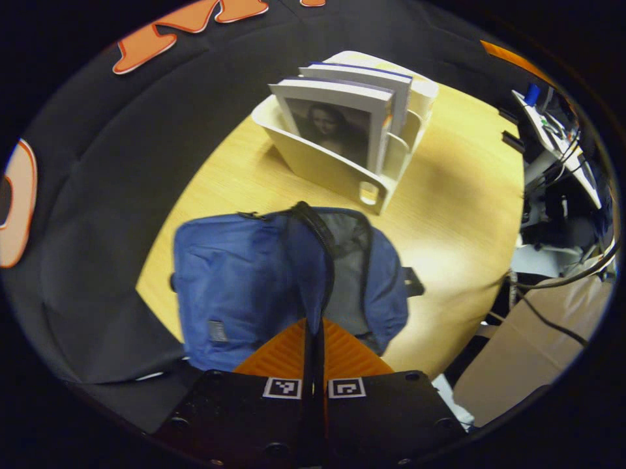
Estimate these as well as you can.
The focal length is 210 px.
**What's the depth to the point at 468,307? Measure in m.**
Around 0.302 m.

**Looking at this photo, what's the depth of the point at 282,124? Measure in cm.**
Around 32.8 cm.

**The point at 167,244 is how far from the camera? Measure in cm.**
Around 44.7 cm.

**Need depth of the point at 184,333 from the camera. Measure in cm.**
Around 28.0 cm.

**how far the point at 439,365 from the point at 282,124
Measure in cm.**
Around 61.4 cm.

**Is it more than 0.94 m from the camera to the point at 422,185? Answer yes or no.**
No.

